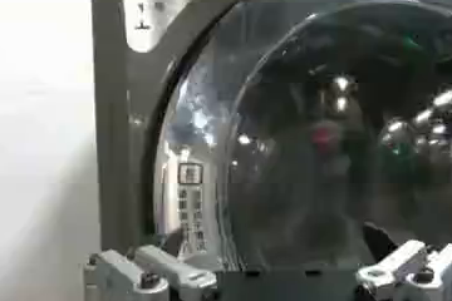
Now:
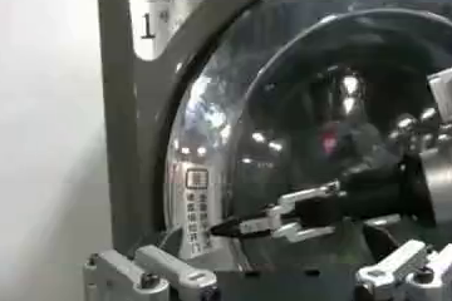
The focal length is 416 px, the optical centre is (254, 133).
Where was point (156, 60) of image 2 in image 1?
[150, 52]
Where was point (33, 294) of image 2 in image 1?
[21, 297]
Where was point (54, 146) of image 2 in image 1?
[46, 145]
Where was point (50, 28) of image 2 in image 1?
[44, 25]
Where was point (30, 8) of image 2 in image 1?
[24, 5]
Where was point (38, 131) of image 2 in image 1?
[30, 130]
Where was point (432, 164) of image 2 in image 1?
moved
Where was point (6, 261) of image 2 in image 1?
out of view
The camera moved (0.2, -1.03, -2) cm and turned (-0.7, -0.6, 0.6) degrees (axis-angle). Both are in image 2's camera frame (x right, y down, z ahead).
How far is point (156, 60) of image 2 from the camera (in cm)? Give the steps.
In image 1: (150, 52)
Lens distortion: small
With the camera's turn undone = (150, 52) rotated by (0.7, 0.6, -0.6) degrees = (154, 48)
Shift in y = 48 - 60 = -12 px
Pixels from centre = 48 - 133 = -85 px
Depth = (focal length * move down - pixels from centre * move ahead) / shift = (416 * (-1.03) - (-85) * (-2)) / (-12) = (-428.48 - 170) / (-12) = -598.48 / (-12) = 49.9 cm
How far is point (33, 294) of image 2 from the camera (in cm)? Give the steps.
In image 1: (21, 297)
Lens distortion: small
With the camera's turn undone = (21, 297) rotated by (0.7, 0.6, -0.6) degrees = (29, 293)
Shift in x = 29 - 33 = -4 px, too small to triangulate
Estimated depth: about 126.8 cm
